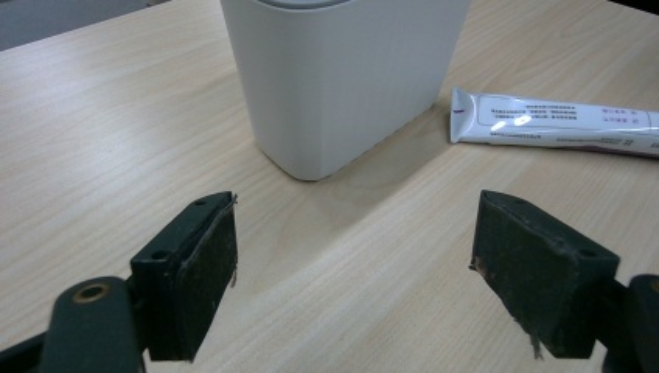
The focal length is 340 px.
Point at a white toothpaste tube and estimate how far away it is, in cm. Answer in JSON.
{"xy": [502, 120], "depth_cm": 23.5}
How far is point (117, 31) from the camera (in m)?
0.345
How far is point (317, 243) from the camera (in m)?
0.190
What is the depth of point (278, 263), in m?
0.182
